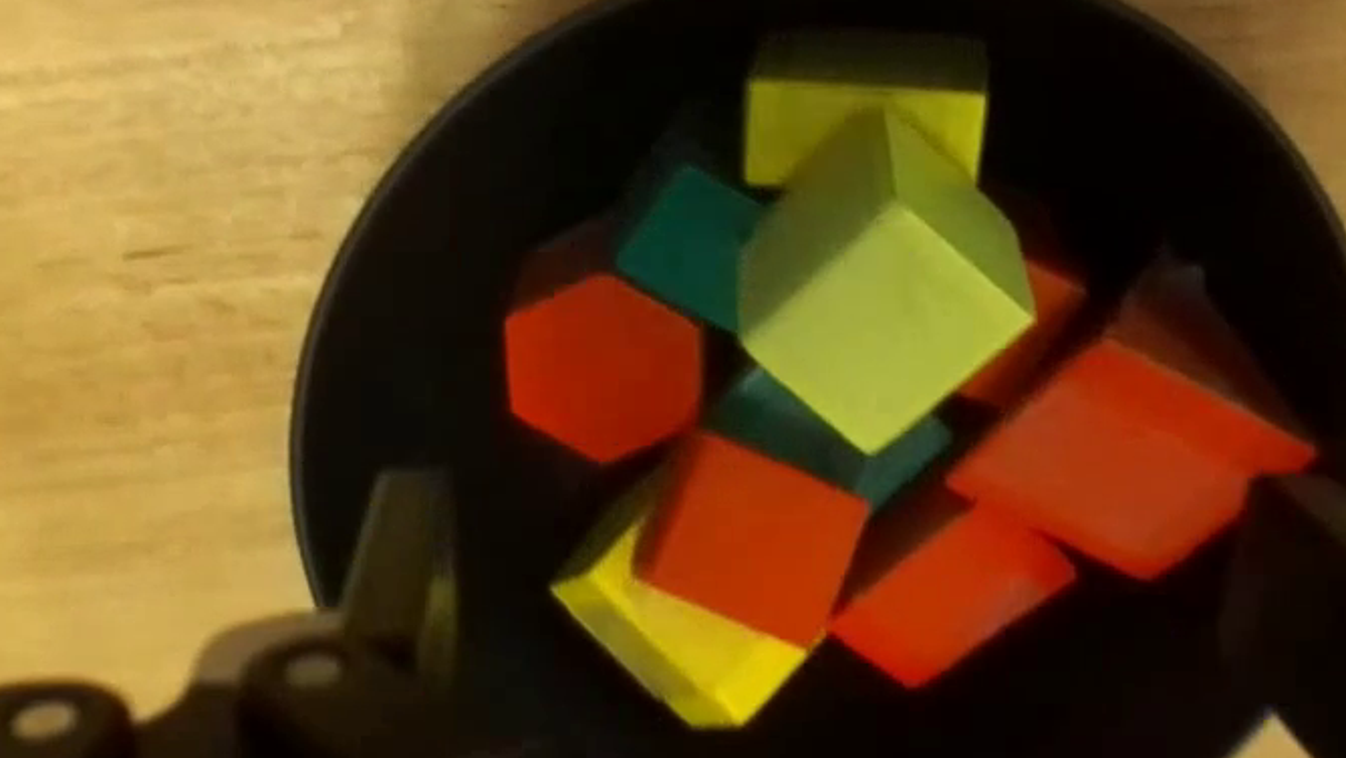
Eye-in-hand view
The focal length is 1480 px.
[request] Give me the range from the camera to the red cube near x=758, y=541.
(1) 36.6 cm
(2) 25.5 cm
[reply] 2
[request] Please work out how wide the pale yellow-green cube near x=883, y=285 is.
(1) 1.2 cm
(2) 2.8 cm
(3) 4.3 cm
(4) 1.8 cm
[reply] 3
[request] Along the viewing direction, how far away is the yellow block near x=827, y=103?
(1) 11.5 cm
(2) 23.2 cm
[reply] 2
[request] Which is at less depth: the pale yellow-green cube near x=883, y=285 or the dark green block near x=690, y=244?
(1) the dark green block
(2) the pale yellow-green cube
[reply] 2
